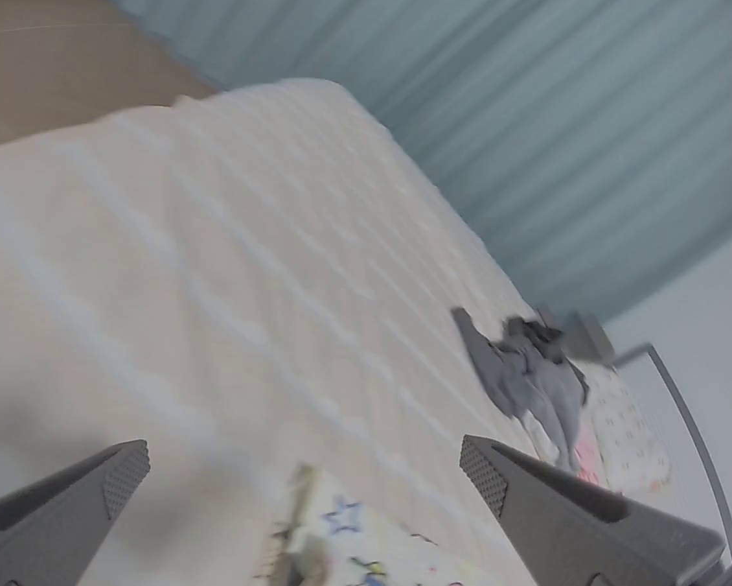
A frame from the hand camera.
> Give me the depth of the surface at 418,122. (Unit: cm) Reply in plain English.
The distance between the lens and the surface at 418,122 is 135.5 cm.
> Give me the range from the camera to the surface at 473,290. (Unit: cm) Reply in plain English.
From the viewpoint of this photo, the surface at 473,290 is 75.9 cm away.
> Is it the case that the surface at 584,358 is closer to the camera than the surface at 286,128?
No.
> How far away does the surface at 105,67 sit from the point where this was shot in cm? Reply in plain English.
From where the picture was taken, the surface at 105,67 is about 79.0 cm away.
> If I drew a straight line from the surface at 418,122 to the surface at 286,128, how long would it be in cm? Reply in plain English.
Measured in 3D, the distance from the surface at 418,122 to the surface at 286,128 is 105.6 cm.
